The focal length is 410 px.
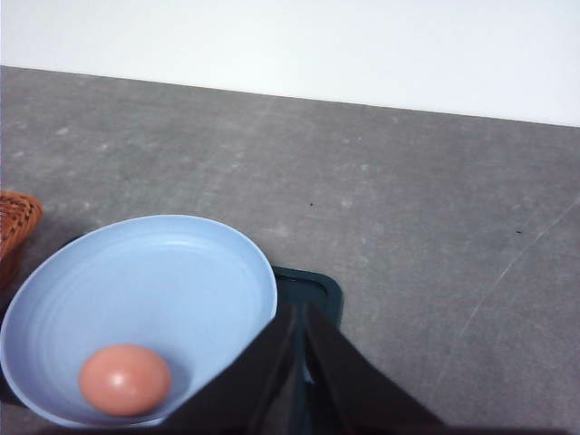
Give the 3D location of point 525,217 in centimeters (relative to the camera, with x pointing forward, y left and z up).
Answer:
(47.0, -25.9, -0.2)

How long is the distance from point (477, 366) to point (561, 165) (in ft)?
1.244

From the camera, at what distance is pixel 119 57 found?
28.84 inches

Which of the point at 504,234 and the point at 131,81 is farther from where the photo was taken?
the point at 131,81

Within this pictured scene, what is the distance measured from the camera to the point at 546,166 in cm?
56.1

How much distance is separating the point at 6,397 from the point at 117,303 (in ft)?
0.316

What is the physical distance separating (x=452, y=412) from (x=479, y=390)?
1.20 inches

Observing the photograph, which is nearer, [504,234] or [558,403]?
[558,403]

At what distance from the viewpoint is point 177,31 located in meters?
0.684

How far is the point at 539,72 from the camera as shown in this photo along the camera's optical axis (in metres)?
0.617

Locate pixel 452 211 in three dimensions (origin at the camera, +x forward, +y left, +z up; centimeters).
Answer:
(47.5, -17.9, 0.6)

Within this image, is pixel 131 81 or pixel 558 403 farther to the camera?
pixel 131 81

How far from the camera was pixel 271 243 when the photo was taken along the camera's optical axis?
422 millimetres

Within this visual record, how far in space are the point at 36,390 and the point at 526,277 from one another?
0.415 metres

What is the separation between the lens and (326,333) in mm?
101

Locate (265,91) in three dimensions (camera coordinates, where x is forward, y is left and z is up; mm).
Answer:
(719, 57, 218)

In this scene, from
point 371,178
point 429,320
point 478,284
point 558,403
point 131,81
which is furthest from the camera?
point 131,81

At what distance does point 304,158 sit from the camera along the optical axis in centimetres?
55.8

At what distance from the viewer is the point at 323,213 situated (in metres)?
0.464

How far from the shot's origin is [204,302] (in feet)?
1.146

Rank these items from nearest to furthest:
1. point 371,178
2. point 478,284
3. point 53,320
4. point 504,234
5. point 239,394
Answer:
1. point 239,394
2. point 53,320
3. point 478,284
4. point 504,234
5. point 371,178

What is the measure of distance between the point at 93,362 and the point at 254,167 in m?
0.323

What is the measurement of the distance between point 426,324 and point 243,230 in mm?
204
